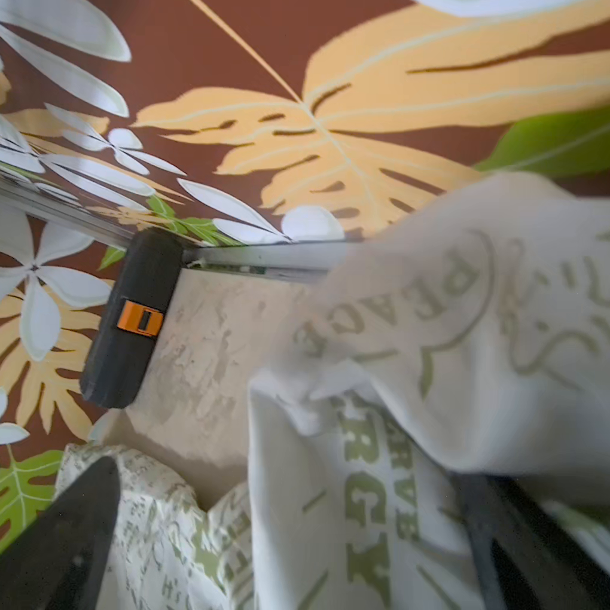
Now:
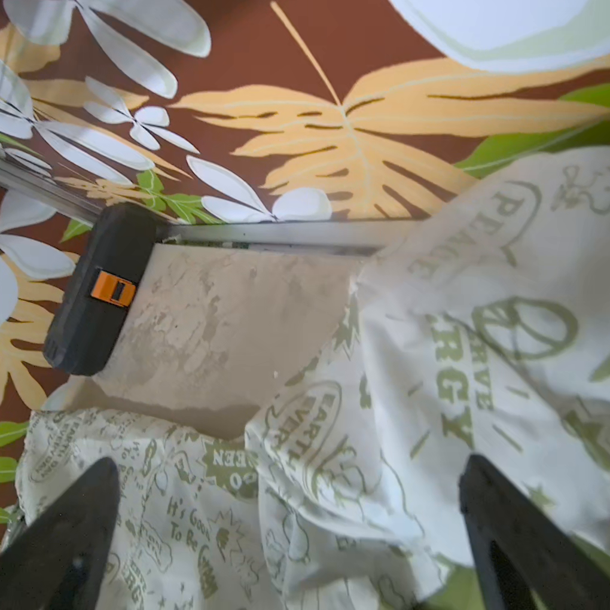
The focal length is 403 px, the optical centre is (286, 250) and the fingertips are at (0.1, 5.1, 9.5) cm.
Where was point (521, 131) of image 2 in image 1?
[563, 110]
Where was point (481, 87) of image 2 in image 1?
[484, 46]
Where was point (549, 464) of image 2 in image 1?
out of view
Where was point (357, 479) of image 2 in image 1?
out of view
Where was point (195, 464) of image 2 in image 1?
[185, 544]
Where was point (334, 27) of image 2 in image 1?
out of view
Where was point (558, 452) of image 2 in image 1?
out of view
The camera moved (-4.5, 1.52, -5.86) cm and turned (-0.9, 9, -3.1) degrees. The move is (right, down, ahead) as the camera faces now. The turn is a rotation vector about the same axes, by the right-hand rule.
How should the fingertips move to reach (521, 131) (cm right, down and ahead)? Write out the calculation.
In image 1: (563, 110)
Lens distortion: small
With the camera's turn undone = (563, 110) rotated by (0.9, -9, 3.1) degrees = (486, 128)
Shift in x = 486 − 521 = -35 px
Pixels from centre = 486 − 286 = 200 px
Depth = (focal length × move right − pixels from centre × move ahead) / shift = (403 × (-4.5) − 200 × (-5.86)) / (-35) = (-1813.5 − (-1172)) / (-35) = -641.5 / (-35) = 18.3 cm
Right of the camera ≈ 10.7 cm
Down from the camera ≈ -5.0 cm
Offset = (right, down, depth) − fingertips = (10.7, -5.0, 18.3) − (0.1, 5.1, 9.5) = (10.6, -10.1, 8.8) cm
Between the fingers? no
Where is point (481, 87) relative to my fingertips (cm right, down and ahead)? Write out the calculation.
In image 1: (484, 46)
Lens distortion: small
With the camera's turn undone = (484, 46) rotated by (0.9, -9, 3.1) degrees = (422, 60)
Shift in x = 422 − 481 = -59 px
Pixels from centre = 422 − 286 = 136 px
Depth = (focal length × move right − pixels from centre × move ahead) / shift = (403 × (-4.5) − 136 × (-5.86)) / (-59) = (-1813.5 − (-796.96)) / (-59) = -1016.54 / (-59) = 17.2 cm
Right of the camera ≈ 8.3 cm
Down from the camera ≈ -6.4 cm
Offset = (right, down, depth) − fingertips = (8.3, -6.4, 17.2) − (0.1, 5.1, 9.5) = (8.2, -11.5, 7.7) cm
Between the fingers? no
